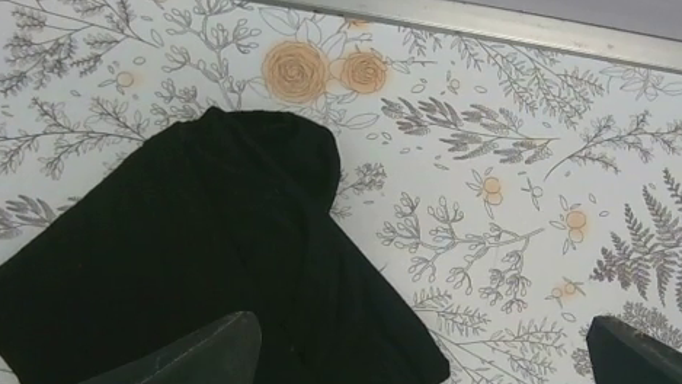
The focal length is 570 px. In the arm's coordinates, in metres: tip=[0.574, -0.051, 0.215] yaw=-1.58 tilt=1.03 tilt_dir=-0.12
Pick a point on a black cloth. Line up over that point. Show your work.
Black cloth: pixel (211, 224)
Where the gripper would land: (371, 334)
Gap right in the picture ≈ -0.088 m
Gap up in the picture ≈ 0.057 m
Picture right, in the arm's axes = (cos(yaw), sin(yaw)) = (cos(-1.58), sin(-1.58)) = (-0.009, -1.000)
Picture up, in the arm's axes = (-sin(yaw), cos(yaw)) = (1.000, -0.009)
Move = gap right × picture right + gap up × picture up = -0.088 × (-0.009, -1.000) + 0.057 × (1.000, -0.009) = (0.058, 0.087) m
Goal = tip + move = (0.574, -0.051) + (0.058, 0.087) = (0.632, 0.036) m
Distance to move = √(0.058² + 0.087²) = 0.105 m
Already lined up (within 0.02 m)? 0.105 ≥ 0.02, so no
